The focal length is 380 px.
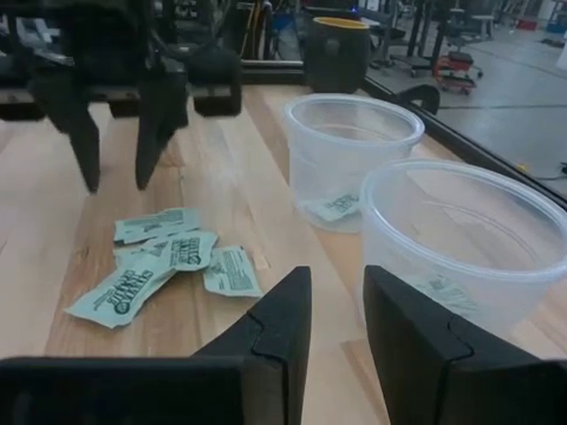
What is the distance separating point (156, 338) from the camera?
0.722ft

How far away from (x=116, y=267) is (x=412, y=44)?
3.992 meters

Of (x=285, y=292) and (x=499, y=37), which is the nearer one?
(x=285, y=292)

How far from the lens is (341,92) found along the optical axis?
622 mm

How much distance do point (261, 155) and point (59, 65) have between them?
0.209m

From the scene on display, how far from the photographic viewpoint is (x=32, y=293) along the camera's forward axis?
242mm

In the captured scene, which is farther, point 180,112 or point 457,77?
point 457,77

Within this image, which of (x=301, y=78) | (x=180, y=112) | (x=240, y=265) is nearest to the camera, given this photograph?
(x=240, y=265)

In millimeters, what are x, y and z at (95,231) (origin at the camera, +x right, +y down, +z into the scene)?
(-141, 15, 297)

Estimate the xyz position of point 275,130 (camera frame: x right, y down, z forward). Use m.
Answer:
(-0.009, -0.104, 0.494)

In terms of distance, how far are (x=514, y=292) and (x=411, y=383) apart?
10.9 centimetres

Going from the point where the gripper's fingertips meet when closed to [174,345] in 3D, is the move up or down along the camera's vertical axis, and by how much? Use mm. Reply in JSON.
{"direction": "down", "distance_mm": 55}

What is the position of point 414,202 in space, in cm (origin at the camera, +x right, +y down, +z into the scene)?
(8.0, -0.6, 23.5)

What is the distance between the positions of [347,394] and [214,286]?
0.107 m

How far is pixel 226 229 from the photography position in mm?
311

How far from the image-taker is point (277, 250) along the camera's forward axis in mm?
292

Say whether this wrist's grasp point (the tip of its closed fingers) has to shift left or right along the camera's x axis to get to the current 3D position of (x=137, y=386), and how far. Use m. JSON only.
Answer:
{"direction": "left", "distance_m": 0.030}

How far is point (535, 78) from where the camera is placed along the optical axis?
158.64 inches

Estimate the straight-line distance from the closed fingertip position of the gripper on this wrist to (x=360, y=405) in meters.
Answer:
0.118

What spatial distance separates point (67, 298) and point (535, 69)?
525.8cm

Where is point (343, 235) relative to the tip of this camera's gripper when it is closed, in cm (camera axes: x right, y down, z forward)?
(3.3, 0.0, 20.5)

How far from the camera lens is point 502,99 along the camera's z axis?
11.597ft

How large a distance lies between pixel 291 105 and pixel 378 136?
0.265ft

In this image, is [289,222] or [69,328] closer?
[69,328]

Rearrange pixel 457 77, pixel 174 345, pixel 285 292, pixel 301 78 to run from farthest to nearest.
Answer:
pixel 457 77
pixel 301 78
pixel 174 345
pixel 285 292

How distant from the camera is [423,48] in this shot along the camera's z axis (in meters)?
3.735

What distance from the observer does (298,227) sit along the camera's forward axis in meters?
0.319
